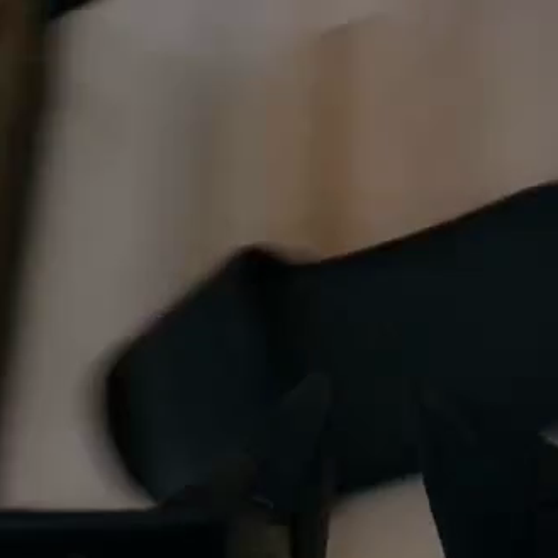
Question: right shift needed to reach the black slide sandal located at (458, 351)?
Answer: yes

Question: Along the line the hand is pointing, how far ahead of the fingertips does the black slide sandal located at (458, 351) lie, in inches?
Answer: 4.0 inches

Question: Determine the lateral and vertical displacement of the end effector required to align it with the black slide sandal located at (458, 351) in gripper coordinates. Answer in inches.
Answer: 1.7 inches right, 1.4 inches down

